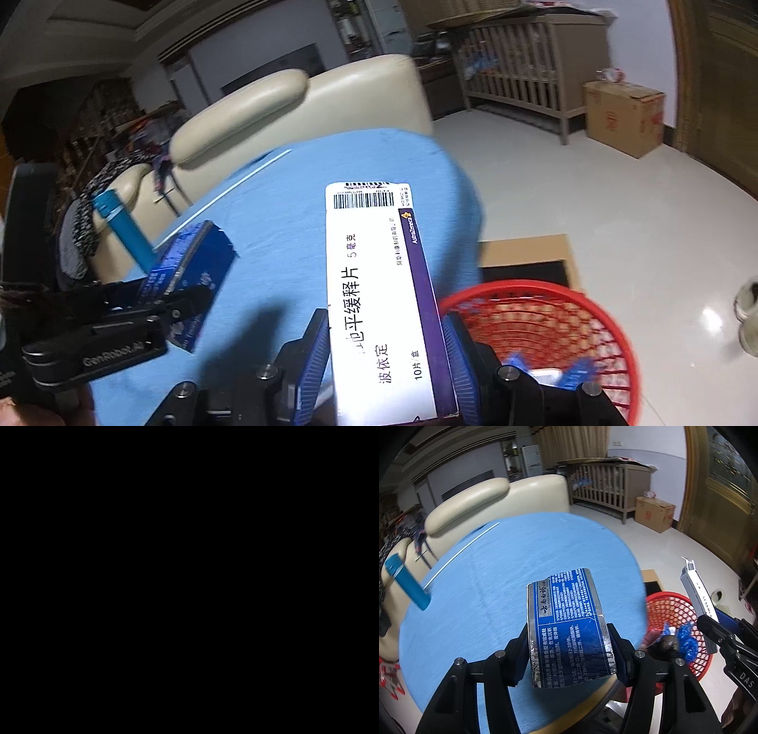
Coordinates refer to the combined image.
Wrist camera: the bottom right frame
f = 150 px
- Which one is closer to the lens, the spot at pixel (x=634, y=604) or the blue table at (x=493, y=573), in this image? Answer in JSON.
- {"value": "spot at pixel (x=634, y=604)"}
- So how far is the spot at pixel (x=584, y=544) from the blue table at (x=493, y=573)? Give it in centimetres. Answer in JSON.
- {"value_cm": 25.2}
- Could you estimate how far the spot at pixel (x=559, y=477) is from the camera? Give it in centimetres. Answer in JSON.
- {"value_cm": 69.1}
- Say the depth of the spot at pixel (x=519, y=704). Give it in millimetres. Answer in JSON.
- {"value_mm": 147}
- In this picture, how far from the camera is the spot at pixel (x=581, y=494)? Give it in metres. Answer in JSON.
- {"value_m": 2.039}
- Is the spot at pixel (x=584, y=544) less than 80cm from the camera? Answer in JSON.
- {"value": true}
